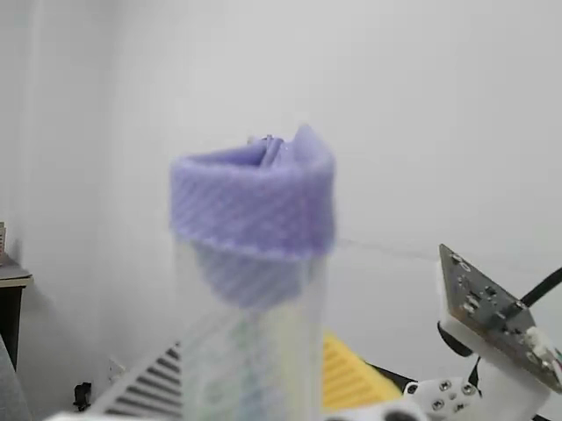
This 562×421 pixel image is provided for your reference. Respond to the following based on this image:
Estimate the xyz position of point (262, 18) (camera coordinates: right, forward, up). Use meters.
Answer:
(-0.023, 1.044, 0.493)

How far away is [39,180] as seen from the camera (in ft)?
5.158

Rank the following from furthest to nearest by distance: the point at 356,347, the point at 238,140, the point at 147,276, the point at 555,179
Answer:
the point at 147,276
the point at 238,140
the point at 356,347
the point at 555,179

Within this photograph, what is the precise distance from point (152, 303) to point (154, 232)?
0.243m

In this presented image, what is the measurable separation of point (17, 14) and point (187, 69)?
2.723ft

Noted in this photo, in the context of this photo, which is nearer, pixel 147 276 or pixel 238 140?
pixel 238 140

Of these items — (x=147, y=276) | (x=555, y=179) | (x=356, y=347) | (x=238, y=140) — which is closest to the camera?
(x=555, y=179)

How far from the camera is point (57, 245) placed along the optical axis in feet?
5.262

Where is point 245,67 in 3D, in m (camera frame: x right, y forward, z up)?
(-0.069, 1.085, 0.379)

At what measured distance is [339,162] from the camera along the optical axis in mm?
849

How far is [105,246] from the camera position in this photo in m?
1.658

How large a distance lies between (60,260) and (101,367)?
46.3cm

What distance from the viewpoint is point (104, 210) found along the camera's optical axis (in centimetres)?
169.0

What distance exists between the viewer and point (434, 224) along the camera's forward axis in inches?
27.48

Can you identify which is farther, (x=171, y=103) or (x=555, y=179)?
(x=171, y=103)

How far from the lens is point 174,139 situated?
52.40 inches

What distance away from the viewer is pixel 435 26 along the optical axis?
2.329ft

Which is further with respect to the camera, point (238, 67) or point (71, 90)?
point (71, 90)

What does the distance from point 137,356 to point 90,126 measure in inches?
36.67

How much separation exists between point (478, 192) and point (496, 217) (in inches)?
1.89

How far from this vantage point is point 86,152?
1648 mm

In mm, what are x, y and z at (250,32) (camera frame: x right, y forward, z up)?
(-54, 1075, 472)

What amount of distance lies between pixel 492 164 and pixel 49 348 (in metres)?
1.656
